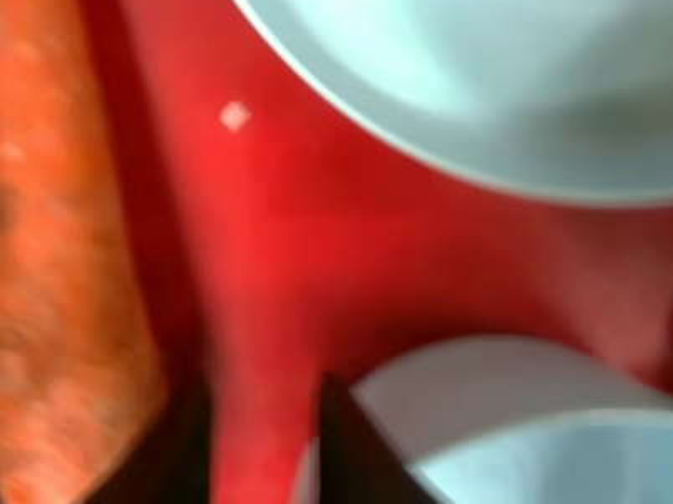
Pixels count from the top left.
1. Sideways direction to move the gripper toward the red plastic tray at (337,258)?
right
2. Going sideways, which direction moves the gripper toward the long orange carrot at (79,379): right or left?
left
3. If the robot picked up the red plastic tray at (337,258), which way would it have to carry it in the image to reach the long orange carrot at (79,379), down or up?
down
